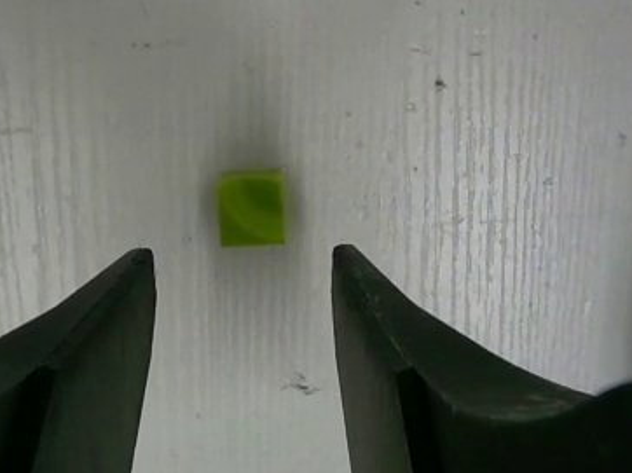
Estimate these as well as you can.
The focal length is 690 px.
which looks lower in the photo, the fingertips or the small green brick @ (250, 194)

the fingertips

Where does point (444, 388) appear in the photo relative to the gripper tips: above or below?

below

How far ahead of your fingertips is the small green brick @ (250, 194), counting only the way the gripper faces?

0.023 m

